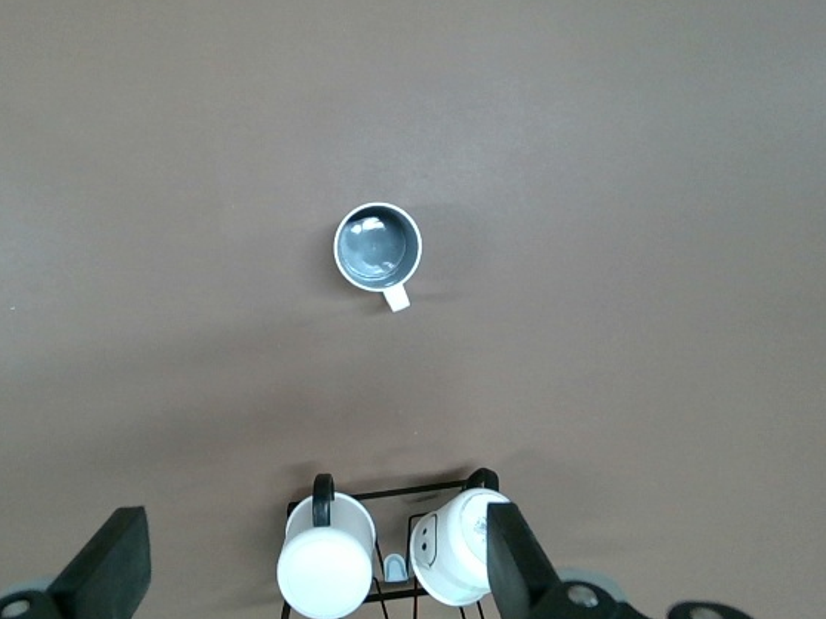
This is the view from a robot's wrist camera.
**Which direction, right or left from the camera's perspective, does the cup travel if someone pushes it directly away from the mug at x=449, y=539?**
Left.

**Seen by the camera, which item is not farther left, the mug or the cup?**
The mug.

